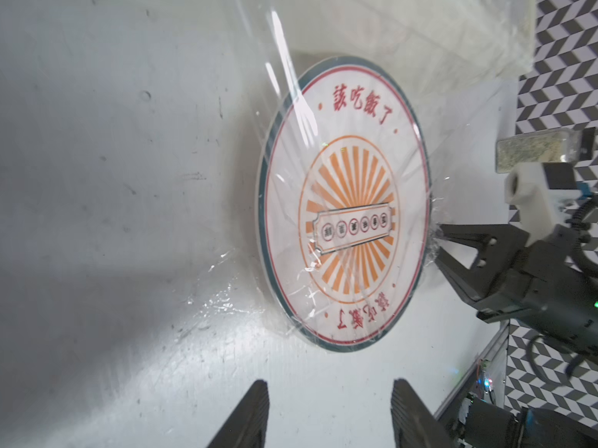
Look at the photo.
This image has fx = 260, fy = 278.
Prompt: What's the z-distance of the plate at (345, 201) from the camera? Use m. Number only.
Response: 0.188

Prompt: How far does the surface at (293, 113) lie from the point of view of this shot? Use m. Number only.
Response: 0.149

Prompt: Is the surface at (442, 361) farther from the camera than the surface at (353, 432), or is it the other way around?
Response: surface at (442, 361)

